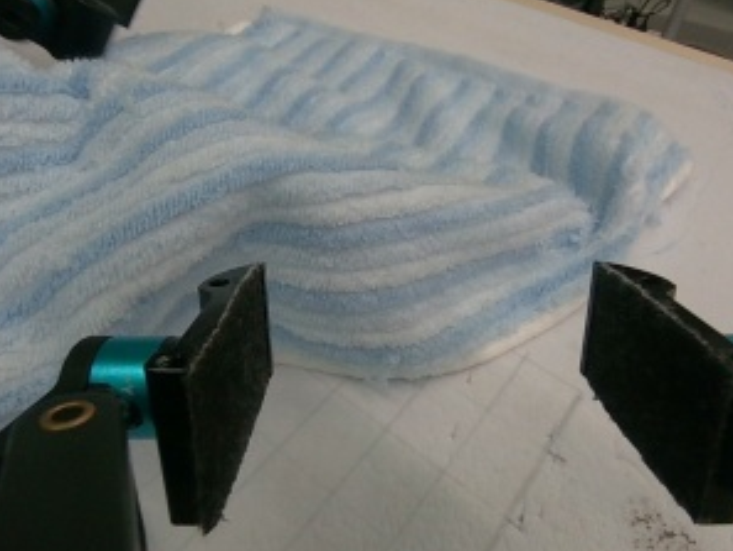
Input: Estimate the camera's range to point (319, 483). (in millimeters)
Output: It's 141 millimeters away.
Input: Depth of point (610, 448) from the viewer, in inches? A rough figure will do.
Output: 6 inches.
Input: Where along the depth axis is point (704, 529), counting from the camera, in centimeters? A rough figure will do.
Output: 14 centimeters.
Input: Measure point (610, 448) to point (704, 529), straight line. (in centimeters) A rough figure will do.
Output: ~3 centimeters
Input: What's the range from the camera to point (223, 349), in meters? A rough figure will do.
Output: Its depth is about 0.08 meters.
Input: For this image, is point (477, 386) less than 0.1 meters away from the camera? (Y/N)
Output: N
